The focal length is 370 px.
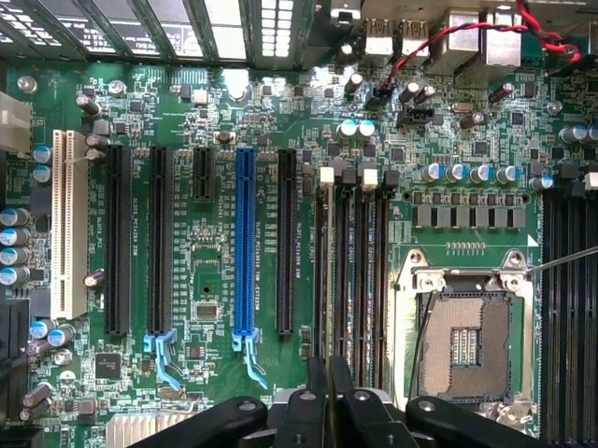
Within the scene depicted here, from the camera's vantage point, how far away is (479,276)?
197 millimetres

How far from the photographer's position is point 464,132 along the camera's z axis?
197 mm

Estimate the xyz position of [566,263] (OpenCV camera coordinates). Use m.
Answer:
(0.147, 0.019, 0.199)

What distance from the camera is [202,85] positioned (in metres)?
0.186

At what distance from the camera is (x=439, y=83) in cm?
19.5

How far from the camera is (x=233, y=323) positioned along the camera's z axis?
186 mm

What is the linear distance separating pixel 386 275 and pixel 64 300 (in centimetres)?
15.5

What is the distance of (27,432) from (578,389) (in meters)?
0.284

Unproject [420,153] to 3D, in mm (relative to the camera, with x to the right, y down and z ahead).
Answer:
(65, -40, 195)

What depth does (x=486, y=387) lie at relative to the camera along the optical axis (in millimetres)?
195

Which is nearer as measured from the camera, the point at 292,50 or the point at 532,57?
the point at 292,50

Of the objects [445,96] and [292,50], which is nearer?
[292,50]

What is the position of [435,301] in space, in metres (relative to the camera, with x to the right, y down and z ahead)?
(0.073, 0.038, 0.193)

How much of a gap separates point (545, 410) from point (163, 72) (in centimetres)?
27.0

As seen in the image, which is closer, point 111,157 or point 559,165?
point 111,157

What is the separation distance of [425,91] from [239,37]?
0.093 meters

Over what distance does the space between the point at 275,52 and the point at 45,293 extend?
0.160m

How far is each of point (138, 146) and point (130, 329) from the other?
0.301 feet

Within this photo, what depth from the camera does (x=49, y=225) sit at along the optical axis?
179mm

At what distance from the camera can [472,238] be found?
0.197m

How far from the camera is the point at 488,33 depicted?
0.166 meters
